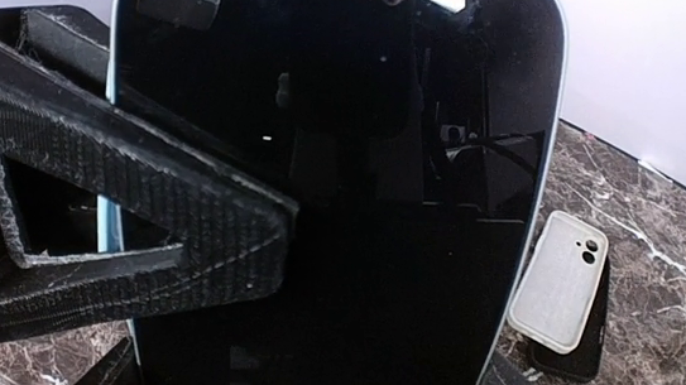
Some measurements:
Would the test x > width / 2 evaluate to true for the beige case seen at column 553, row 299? yes
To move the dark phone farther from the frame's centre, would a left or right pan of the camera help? left
